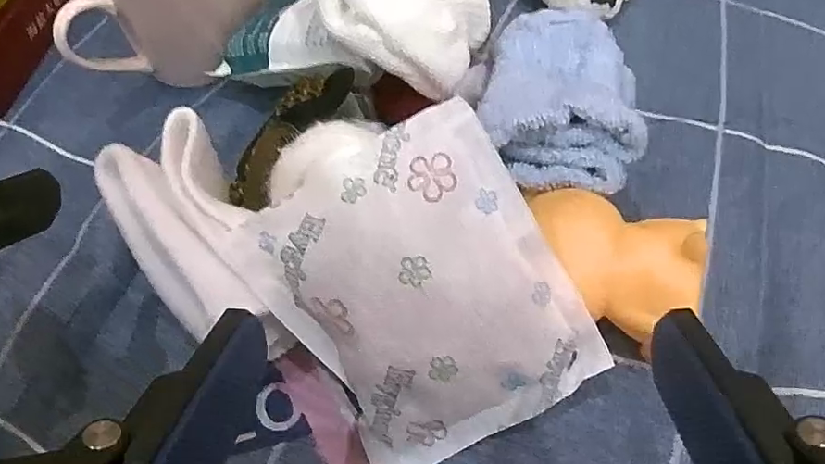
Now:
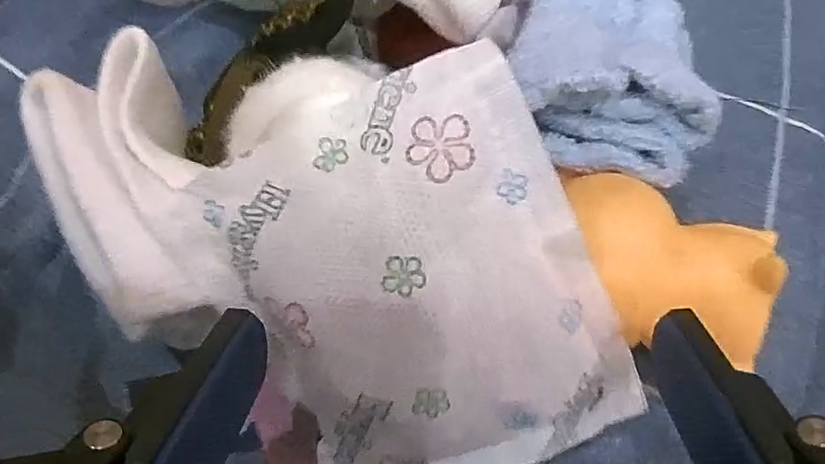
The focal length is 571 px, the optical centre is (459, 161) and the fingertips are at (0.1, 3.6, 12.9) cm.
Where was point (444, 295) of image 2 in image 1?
[446, 284]
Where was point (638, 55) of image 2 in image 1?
[581, 94]
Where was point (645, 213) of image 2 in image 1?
[596, 215]
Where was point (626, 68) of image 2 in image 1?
[567, 106]
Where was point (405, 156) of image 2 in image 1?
[407, 186]
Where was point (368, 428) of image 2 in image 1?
[397, 395]
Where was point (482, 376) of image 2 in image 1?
[481, 345]
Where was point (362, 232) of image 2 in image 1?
[381, 243]
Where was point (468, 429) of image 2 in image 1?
[474, 391]
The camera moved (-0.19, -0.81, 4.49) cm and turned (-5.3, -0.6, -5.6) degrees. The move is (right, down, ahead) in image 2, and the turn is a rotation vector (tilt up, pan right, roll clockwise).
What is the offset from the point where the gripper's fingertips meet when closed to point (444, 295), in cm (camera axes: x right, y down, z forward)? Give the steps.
In image 1: (446, 284)
Lens distortion: small
With the camera's turn undone = (446, 284) rotated by (5.3, 0.6, 5.6) degrees = (443, 228)
Disparity in y = 228 − 295 = -67 px
Pixels from centre = 228 − 161 = 67 px
Depth = (focal length × move down − pixels from centre × move ahead) / disparity = (571 × (-0.81) − 67 × 4.49) / (-67) = (-462.51 − 300.83) / (-67) = -763.34 / (-67) = 11.4 cm
Right of the camera = (x − centre x) × depth / focal length = (444 − 459) × 11.4 / 571 = -0.3 cm
Down from the camera = (y − centre y) × depth / focal length = (295 − 161) × 11.4 / 571 = 2.7 cm
Offset = (right, down, depth) − fingertips = (-0.3, 2.7, 11.4) − (0.1, 3.6, 12.9) = (-0.4, -0.9, -1.5) cm
Between the fingers? maybe
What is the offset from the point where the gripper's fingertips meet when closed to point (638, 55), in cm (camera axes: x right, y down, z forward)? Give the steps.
In image 1: (581, 94)
Lens distortion: too large to triangulate
Depth ≈ 14.2 cm
Right of the camera ≈ 4.7 cm
Down from the camera ≈ -2.8 cm
Offset = (right, down, depth) − fingertips = (4.7, -2.8, 14.2) − (0.1, 3.6, 12.9) = (4.6, -6.4, 1.3) cm
Between the fingers? no
